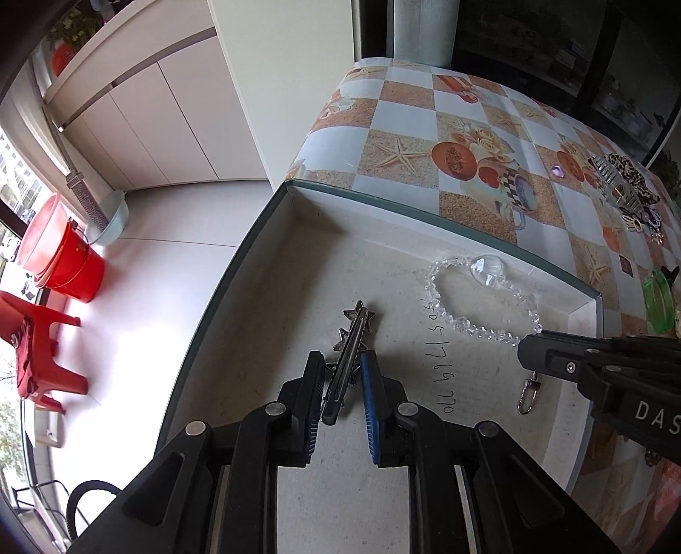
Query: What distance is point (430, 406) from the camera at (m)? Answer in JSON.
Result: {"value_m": 0.120}
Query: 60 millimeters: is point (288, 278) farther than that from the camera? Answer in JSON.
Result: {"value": true}
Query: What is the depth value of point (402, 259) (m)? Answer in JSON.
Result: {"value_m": 0.152}
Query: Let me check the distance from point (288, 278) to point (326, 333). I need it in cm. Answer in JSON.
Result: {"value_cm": 4.0}
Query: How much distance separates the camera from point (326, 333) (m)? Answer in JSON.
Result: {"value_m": 0.137}
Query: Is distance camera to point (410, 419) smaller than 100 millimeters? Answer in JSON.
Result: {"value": true}
